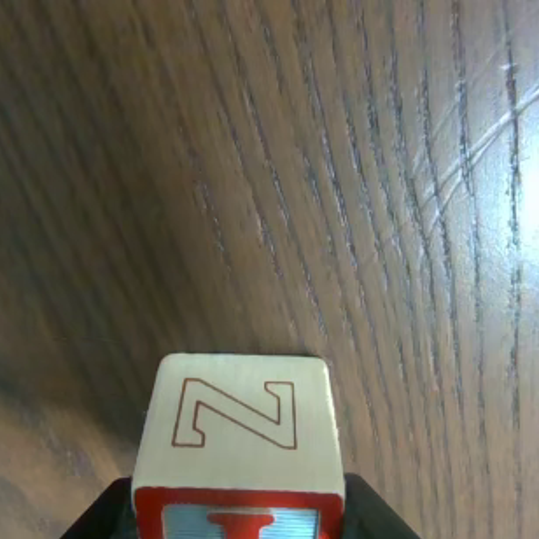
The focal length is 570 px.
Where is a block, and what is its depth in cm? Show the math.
Position in the image: (240, 466)
Endpoints: (134, 479), (344, 483)
Size in the image = sqrt((344 - 134)^2 + (483 - 479)^2) = 210 px
Real size: about 2.9 cm
Distance = focal length * real size / size in the image = 570 * 2.9 / 210 = 7.9 cm
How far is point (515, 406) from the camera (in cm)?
10.6
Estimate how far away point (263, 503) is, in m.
0.078
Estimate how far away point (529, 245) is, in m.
0.088
